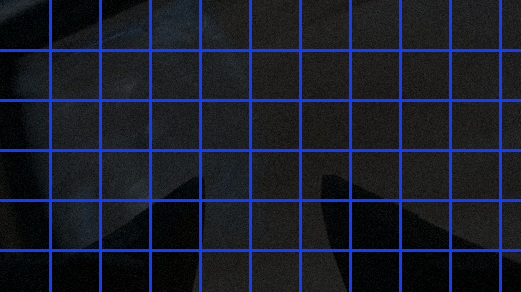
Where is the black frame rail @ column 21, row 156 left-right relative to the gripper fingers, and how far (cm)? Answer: left 17 cm
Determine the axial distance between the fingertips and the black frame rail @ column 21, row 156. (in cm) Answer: 13 cm
